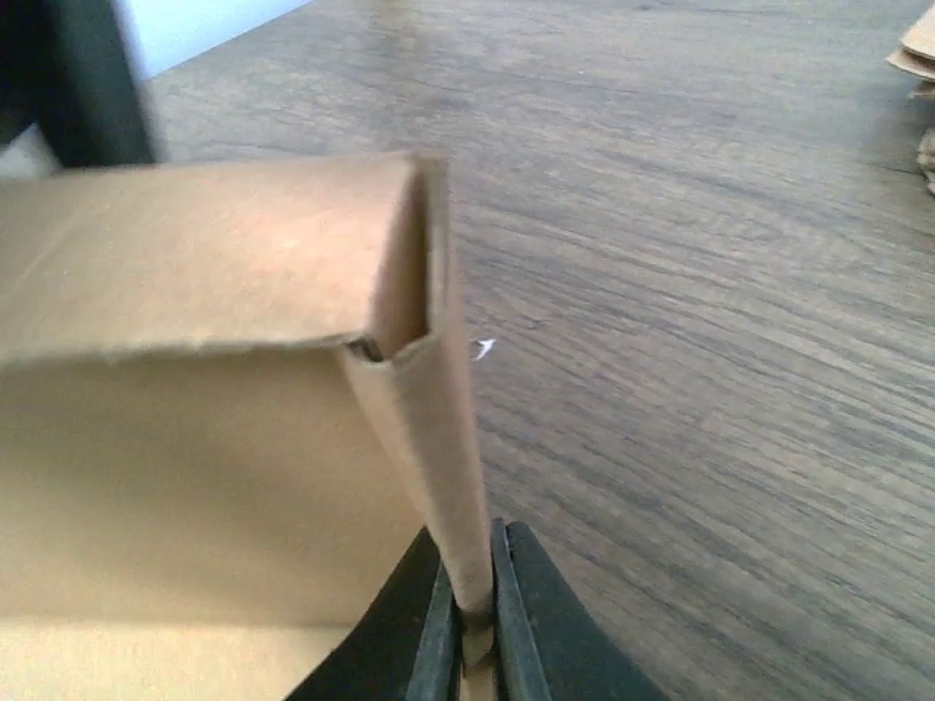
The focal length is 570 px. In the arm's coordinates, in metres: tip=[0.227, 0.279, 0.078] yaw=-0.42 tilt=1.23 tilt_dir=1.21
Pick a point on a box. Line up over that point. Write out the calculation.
Box: at (209, 335)
Going straight down, the gripper lands at: (474, 556)
Gap right in the image ≈ -0.010 m
Gap up in the image ≈ -0.011 m, after correcting for the viewing angle (in raw pixels, the point is above the landing spot)
Image right, in the arm's axes = (cos(yaw), sin(yaw)) = (cos(-0.42), sin(-0.42)) = (0.913, -0.408)
Image up, in the arm's axes = (-sin(yaw), cos(yaw)) = (0.408, 0.913)
Move = gap right × image right + gap up × image up = -0.010 × (0.913, -0.408) + (-0.011) × (0.408, 0.913) = (-0.014, -0.006) m
Goal = tip + move = (0.227, 0.279) + (-0.014, -0.006) = (0.213, 0.273) m
Distance to move = √((-0.014)² + (-0.006)²) = 0.015 m
Lined up already (within 0.02 m)? 0.015 < 0.02, so yes
